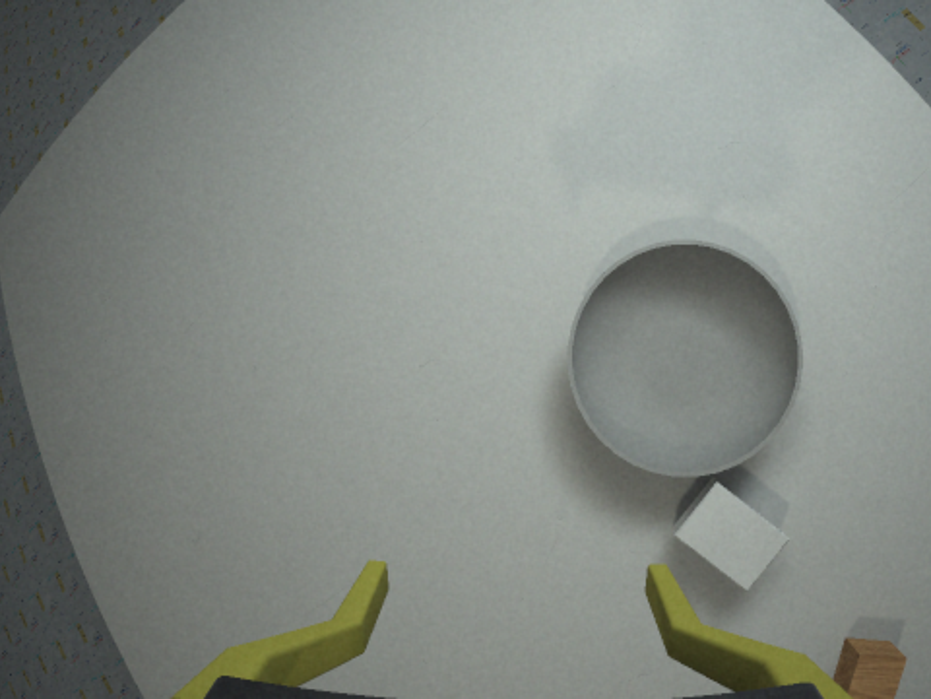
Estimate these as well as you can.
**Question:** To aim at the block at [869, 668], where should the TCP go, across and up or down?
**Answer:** 224 mm right; 169 mm down

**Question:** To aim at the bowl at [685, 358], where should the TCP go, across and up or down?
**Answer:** 110 mm right; 15 mm up

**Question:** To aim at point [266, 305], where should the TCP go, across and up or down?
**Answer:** 211 mm left; 43 mm up

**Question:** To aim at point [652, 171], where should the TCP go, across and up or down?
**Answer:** 96 mm right; 143 mm up

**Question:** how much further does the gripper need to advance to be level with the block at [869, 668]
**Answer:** approx. 138 mm

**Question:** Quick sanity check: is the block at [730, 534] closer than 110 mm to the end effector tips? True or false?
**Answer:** false

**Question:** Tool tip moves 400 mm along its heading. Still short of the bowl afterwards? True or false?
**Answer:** false

